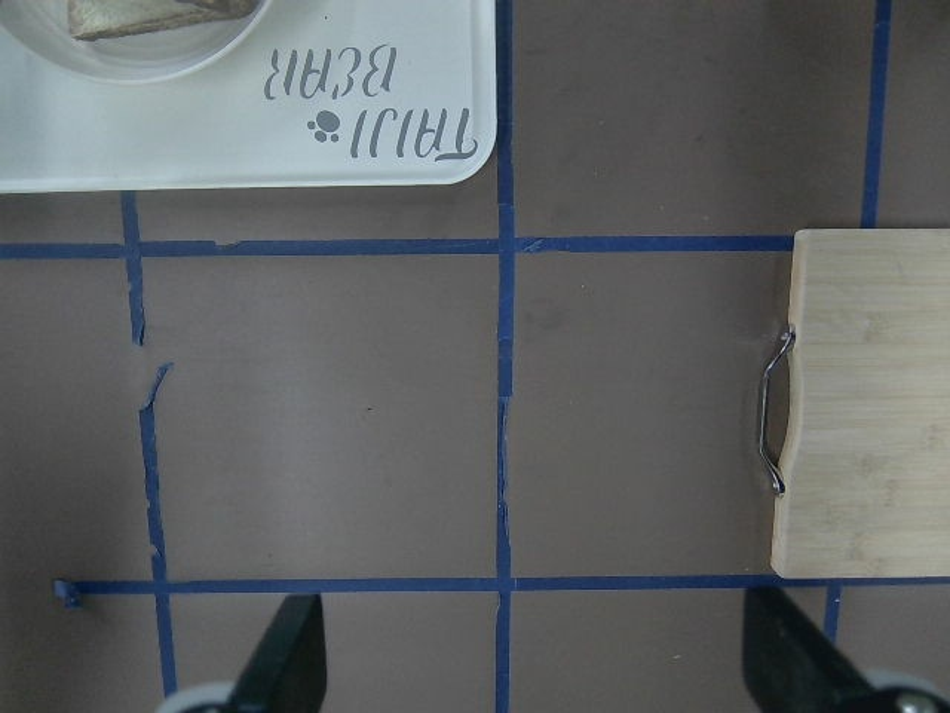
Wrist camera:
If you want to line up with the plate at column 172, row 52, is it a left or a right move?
left
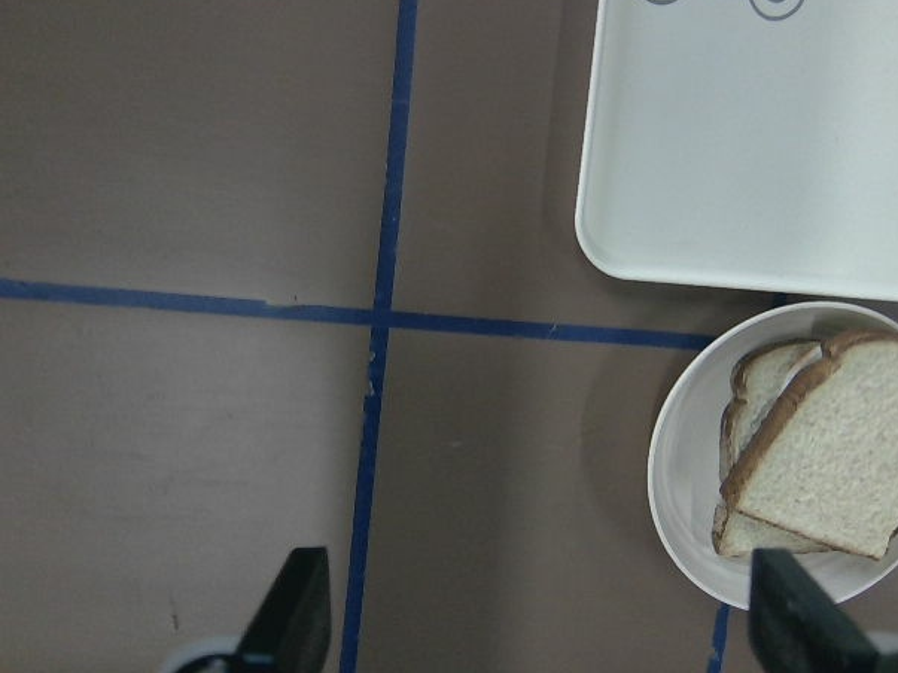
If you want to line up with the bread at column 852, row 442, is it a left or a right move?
right
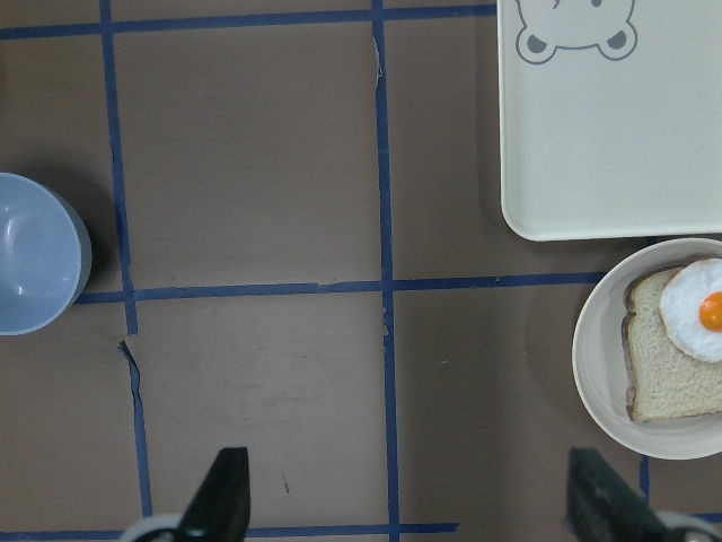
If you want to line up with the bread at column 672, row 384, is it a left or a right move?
right
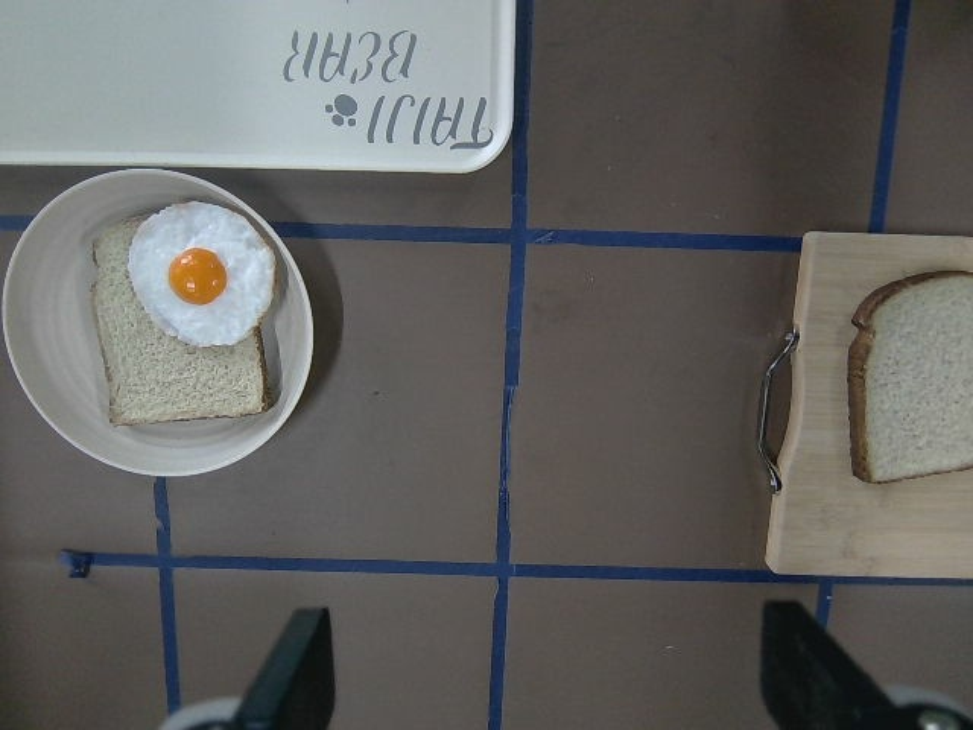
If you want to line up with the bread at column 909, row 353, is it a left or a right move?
right
